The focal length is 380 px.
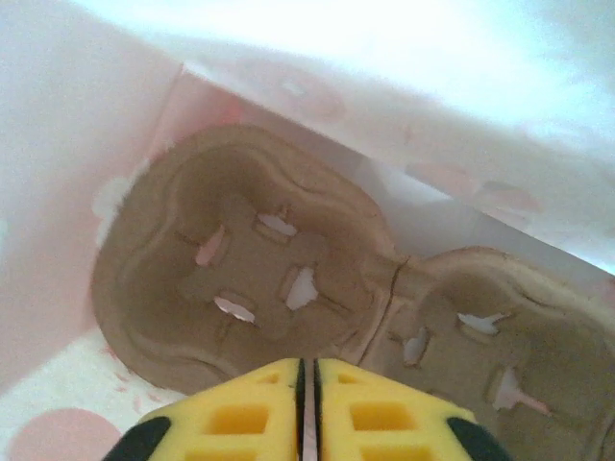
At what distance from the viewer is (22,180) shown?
20.9 cm

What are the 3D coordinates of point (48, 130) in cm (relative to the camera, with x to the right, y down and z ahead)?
(-14.1, -5.7, 20.3)

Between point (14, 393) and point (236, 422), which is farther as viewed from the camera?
point (14, 393)

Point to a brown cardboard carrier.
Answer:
[259, 279]

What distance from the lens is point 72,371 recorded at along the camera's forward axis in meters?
0.216

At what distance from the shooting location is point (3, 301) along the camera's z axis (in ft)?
0.727

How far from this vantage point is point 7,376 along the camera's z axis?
228mm

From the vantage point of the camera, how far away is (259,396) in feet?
0.234

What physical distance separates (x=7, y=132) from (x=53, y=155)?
29 millimetres

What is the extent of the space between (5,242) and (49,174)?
0.165ft

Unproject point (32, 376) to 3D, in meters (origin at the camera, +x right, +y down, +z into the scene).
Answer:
(-0.165, 0.085, 0.224)

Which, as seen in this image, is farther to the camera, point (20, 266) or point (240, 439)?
point (20, 266)

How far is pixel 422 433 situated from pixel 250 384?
0.034m

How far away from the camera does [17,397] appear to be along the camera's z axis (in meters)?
0.224

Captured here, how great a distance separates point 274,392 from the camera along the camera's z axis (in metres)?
0.073

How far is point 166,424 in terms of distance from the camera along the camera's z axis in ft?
0.202

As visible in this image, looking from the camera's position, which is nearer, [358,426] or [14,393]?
[358,426]
